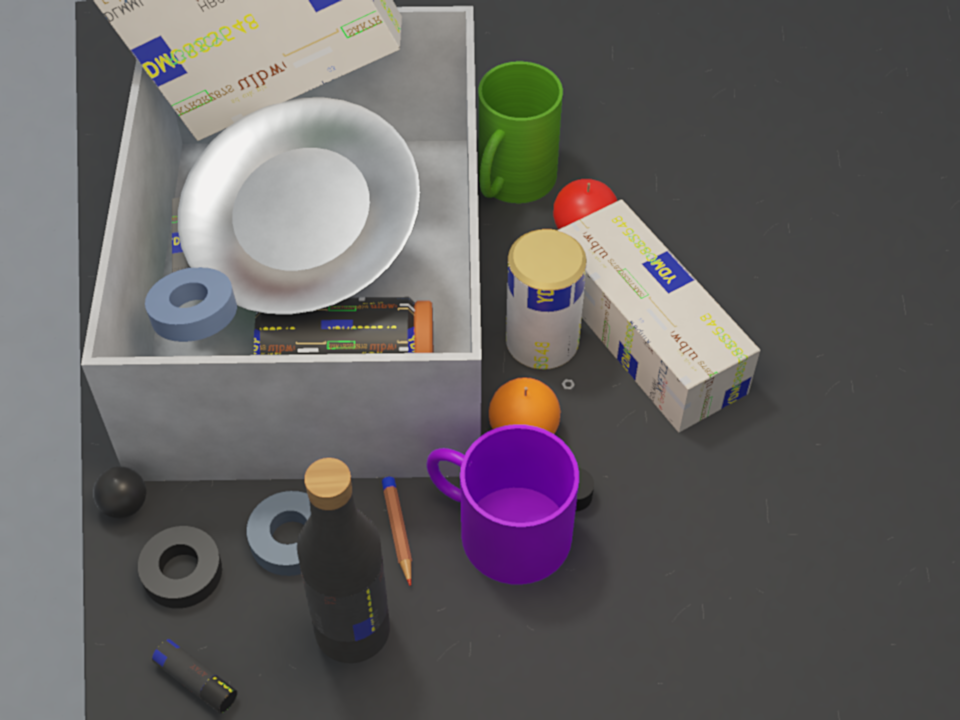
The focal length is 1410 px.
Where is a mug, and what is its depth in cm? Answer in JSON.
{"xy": [518, 141], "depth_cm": 131.4}
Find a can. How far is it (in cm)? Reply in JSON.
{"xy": [545, 298], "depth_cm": 117.8}
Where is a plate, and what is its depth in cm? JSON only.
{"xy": [300, 204], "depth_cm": 120.9}
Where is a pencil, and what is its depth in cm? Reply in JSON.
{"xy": [397, 526], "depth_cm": 116.1}
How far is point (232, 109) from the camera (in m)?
1.246
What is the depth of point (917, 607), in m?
1.131
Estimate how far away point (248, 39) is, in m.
1.200
